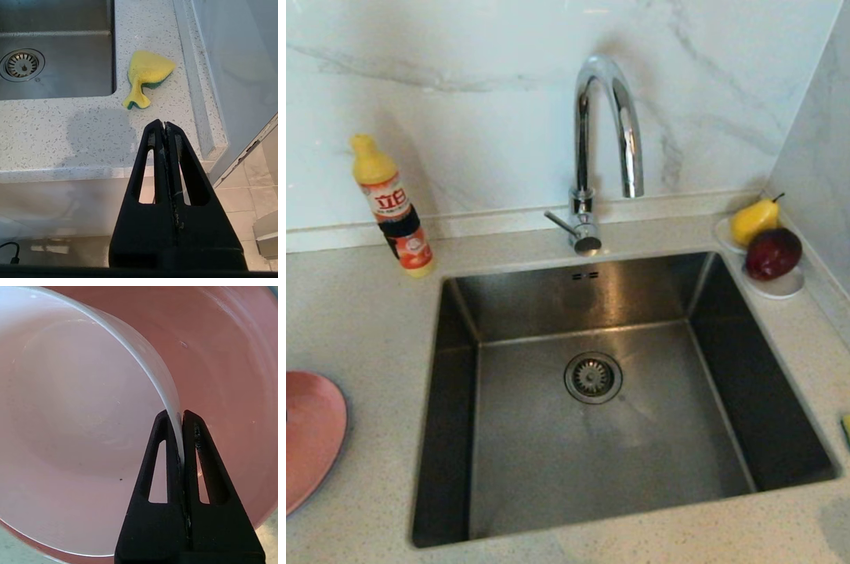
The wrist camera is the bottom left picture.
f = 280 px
Q: Find the distance between the pale pink bowl located at <42, 419> and the camera. Report lengths in centimetres. Leave out the unit.
A: 19.3
Q: depth from camera for the point at <21, 374>
Report lengths in centimetres. Leave out the unit.
A: 17.9
Q: Estimate the distance from the camera to the point at <219, 382>. Report lengths in centimetres. Leave out the unit.
A: 18.1
